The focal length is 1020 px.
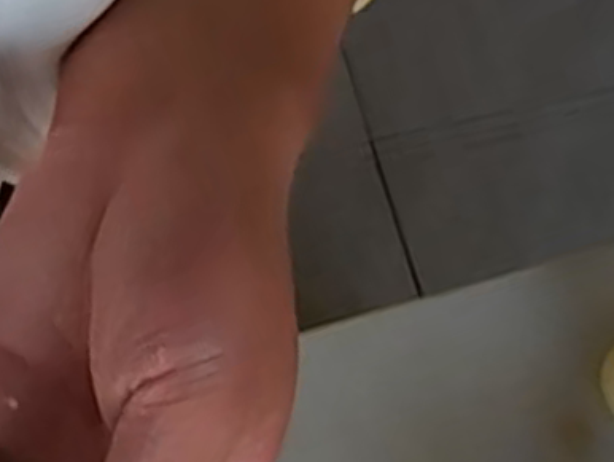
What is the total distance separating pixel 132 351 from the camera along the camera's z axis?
203mm

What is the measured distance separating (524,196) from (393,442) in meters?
1.163

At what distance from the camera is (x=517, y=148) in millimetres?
1623

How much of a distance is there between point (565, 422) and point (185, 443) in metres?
0.334

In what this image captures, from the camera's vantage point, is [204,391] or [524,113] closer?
[204,391]

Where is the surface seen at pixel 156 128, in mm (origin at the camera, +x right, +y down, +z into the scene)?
(-33, -23, 225)

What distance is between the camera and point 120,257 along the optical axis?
21.2 cm

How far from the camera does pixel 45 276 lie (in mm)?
223

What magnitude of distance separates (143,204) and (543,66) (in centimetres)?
149.5

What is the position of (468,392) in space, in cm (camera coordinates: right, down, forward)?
(7.8, 7.8, 49.6)

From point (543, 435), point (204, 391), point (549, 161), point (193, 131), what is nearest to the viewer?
point (204, 391)

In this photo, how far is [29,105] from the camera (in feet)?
0.898

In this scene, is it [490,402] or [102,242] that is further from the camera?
[490,402]

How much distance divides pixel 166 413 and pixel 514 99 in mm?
1497

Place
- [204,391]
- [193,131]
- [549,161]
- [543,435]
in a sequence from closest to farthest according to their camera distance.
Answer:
[204,391]
[193,131]
[543,435]
[549,161]

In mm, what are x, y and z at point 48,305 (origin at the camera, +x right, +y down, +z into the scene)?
(-58, 16, 223)

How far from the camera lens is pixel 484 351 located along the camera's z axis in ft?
1.639

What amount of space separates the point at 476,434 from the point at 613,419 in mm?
67

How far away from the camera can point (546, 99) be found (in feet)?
5.320

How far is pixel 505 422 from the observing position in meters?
0.494

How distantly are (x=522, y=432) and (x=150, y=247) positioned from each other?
0.328 m

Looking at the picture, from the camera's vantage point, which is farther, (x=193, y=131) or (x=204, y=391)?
(x=193, y=131)

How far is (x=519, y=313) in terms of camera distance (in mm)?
504
